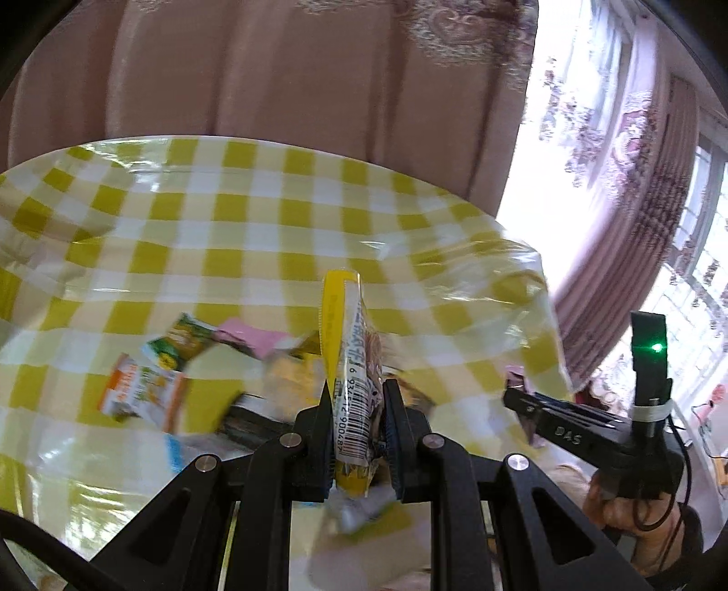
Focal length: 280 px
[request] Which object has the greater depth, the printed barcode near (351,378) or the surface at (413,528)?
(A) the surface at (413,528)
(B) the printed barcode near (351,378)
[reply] (A)
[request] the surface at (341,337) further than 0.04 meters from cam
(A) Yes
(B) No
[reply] (A)
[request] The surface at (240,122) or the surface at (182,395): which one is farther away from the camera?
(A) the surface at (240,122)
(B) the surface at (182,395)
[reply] (A)
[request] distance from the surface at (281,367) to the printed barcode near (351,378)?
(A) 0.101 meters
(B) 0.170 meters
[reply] (B)
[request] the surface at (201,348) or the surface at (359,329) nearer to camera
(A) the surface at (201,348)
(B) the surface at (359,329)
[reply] (B)
